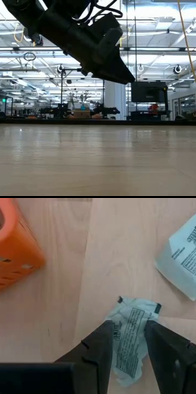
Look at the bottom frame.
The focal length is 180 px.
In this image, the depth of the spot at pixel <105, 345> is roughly 74 millimetres.
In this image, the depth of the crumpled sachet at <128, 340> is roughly 101 millimetres.
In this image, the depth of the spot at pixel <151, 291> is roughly 105 millimetres.
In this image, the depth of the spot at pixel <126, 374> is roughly 99 millimetres.
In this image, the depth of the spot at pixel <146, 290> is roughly 106 millimetres.
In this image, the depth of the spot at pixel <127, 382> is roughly 99 millimetres.
